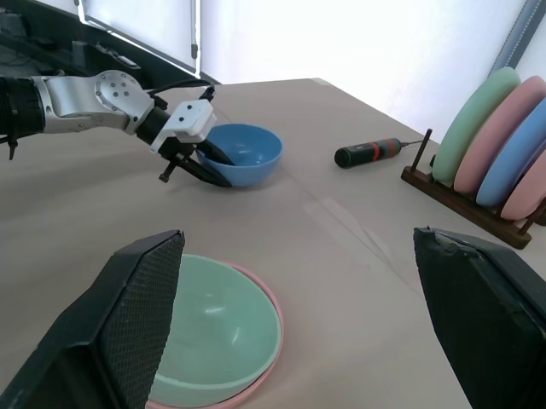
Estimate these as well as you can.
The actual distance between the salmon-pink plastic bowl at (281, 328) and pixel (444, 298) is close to 196 millimetres.
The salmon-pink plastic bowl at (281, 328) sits 261 millimetres from the camera.
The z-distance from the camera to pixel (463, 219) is 515 millimetres.
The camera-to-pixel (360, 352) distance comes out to 312 millimetres.
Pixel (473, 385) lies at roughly 72 millimetres from the camera.
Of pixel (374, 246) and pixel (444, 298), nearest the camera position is pixel (444, 298).
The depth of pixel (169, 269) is 89 millimetres.
